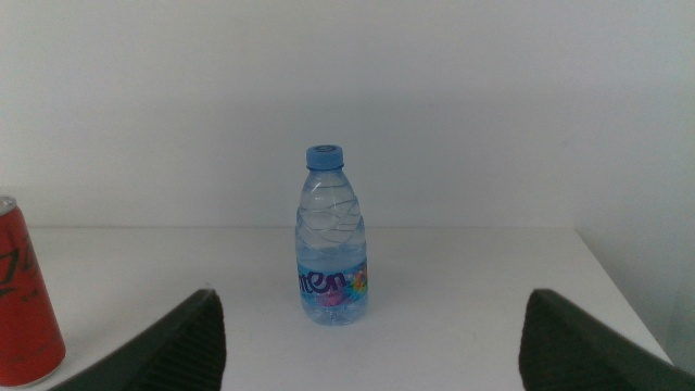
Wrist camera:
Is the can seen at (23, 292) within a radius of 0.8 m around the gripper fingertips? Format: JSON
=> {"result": true}
